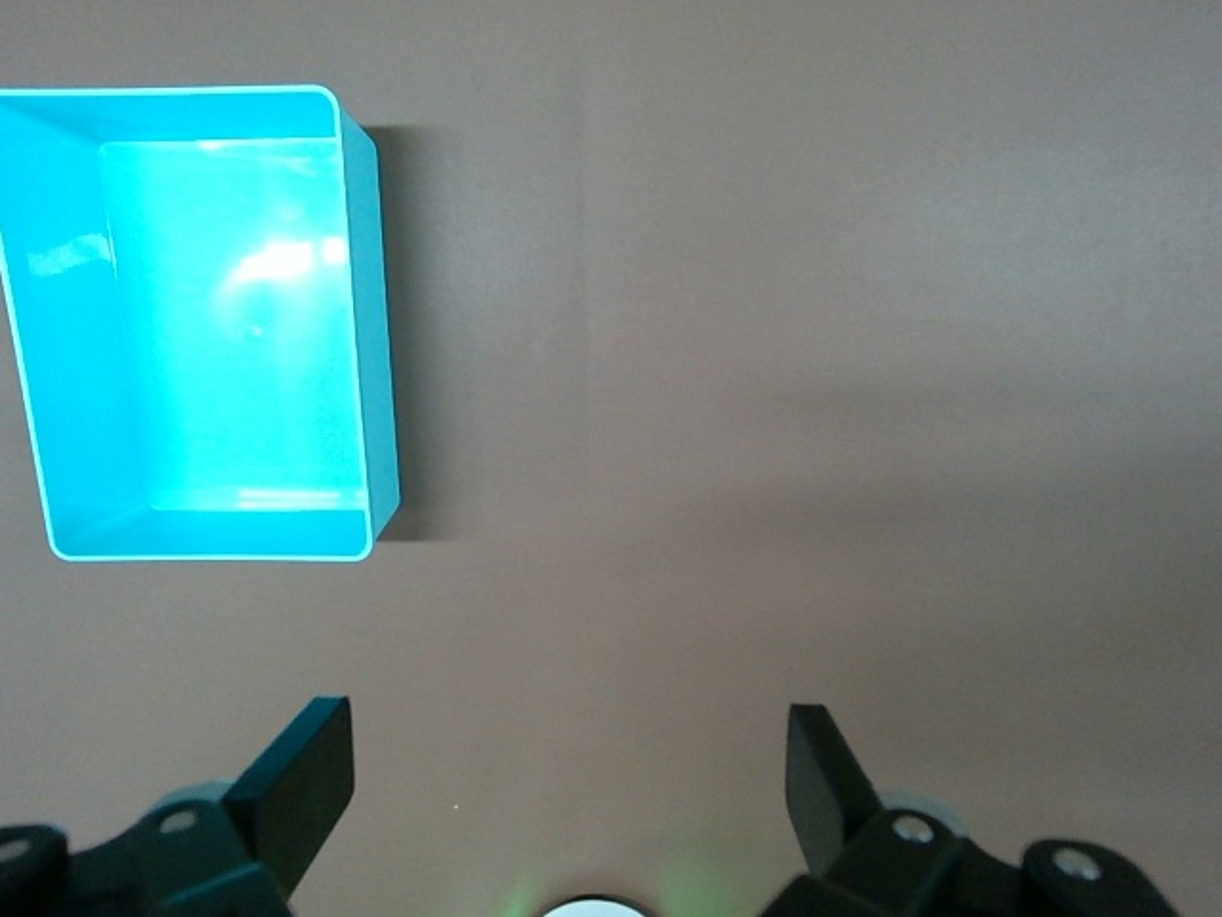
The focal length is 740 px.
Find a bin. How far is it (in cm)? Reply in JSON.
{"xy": [373, 325], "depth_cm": 55.9}
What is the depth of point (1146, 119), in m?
0.558
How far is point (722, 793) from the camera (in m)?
0.687
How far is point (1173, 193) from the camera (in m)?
0.569
